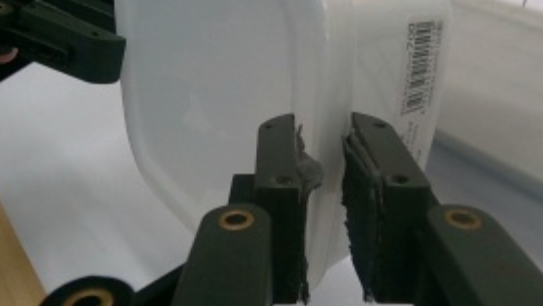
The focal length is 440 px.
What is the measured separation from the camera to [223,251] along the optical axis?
2.49 inches

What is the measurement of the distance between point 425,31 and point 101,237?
0.28 metres

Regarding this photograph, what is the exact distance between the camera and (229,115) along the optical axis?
162 millimetres

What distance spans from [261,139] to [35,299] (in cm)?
29.8

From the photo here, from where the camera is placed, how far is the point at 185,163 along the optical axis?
0.20 m

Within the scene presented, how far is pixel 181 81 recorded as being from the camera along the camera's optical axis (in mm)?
176

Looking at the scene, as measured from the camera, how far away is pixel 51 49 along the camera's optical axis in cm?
17.6

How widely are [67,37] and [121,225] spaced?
0.18 m

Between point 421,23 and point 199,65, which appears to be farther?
point 199,65

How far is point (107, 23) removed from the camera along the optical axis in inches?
7.63

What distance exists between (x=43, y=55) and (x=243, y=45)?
98 mm

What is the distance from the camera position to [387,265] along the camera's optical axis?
8.0cm

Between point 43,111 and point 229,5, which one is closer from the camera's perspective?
point 229,5

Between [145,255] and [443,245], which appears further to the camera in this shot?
[145,255]

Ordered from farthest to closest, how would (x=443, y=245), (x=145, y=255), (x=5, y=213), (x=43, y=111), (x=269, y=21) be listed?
(x=43, y=111), (x=5, y=213), (x=145, y=255), (x=269, y=21), (x=443, y=245)

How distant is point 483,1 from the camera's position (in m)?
0.36

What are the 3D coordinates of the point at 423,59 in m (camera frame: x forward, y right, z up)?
(0.143, 0.051, 0.032)

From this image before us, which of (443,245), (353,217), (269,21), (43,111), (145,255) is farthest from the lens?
(43,111)

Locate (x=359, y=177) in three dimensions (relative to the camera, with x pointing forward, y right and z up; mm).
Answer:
(88, 18, -5)

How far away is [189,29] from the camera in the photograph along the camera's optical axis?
0.16 m

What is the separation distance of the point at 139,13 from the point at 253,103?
0.236ft

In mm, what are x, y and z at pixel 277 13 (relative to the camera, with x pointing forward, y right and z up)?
(110, 2, 36)

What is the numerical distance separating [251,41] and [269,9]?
1.7 centimetres
